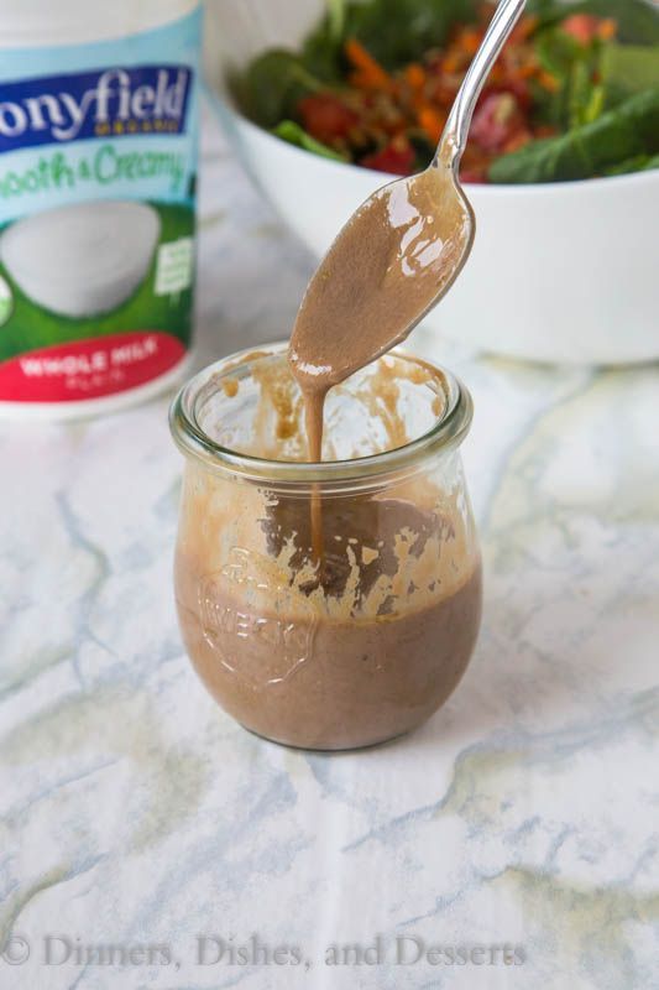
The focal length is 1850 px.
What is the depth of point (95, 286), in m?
0.595
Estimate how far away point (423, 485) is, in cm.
42.9
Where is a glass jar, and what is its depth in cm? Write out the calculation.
Pixel: (367, 563)
Edge pixels: (282, 344), (345, 745)
Size in the image = √((345 - 282)² + (745 - 344)²) = 406 px
Actual size ≈ 9.4 cm
Distance = focal length × actual size / size in the image = 1850 × 9.4 / 406 = 42.8 cm
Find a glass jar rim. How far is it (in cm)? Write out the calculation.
Pixel: (323, 469)
Edge pixels: (170, 427), (464, 434)
Size in the image = √((464 - 170)² + (434 - 427)²) = 294 px
Actual size ≈ 6.7 cm
Distance = focal length × actual size / size in the image = 1850 × 6.7 / 294 = 42.2 cm
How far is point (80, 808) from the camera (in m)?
0.439
